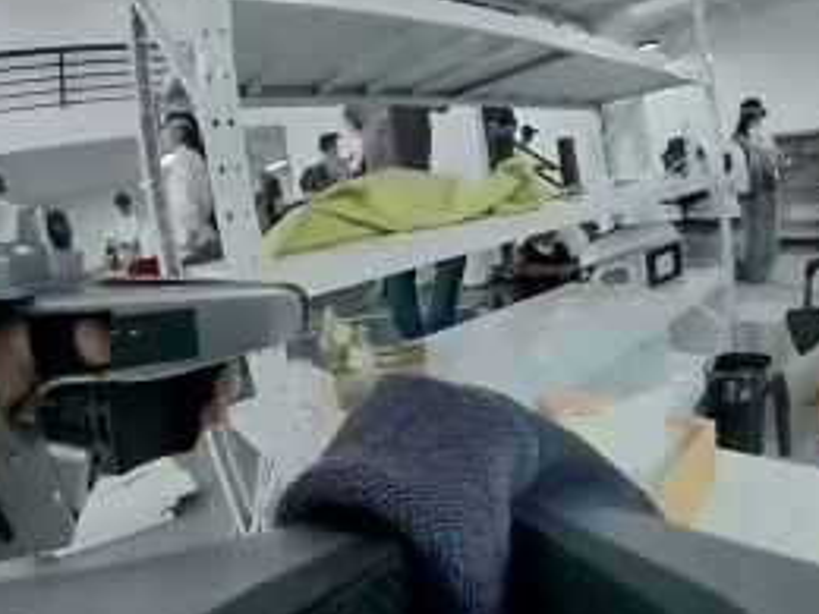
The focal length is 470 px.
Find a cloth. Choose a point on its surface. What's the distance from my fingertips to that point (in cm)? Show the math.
Where the fingertips would meet: pixel (450, 491), depth ~ 10.7 cm
Cloth: pixel (395, 199), depth ~ 97.1 cm
Forward = object depth - fingertip depth = 97.1 - 10.7 = 86.4 cm
Right of the fingertips ~ -16.8 cm
Down from the fingertips ~ -19.3 cm
Total distance = sqrt(forward**2 + right**2 + down**2) = sqrt(86.4**2 + (-16.8)**2 + (-19.3)**2) = 90.1 cm
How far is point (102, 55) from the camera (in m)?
5.04
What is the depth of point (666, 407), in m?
0.44
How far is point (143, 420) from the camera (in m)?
0.20
